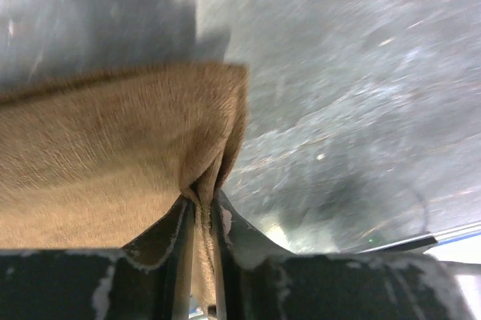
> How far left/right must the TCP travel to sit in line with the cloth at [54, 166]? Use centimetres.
left: 6.1 centimeters
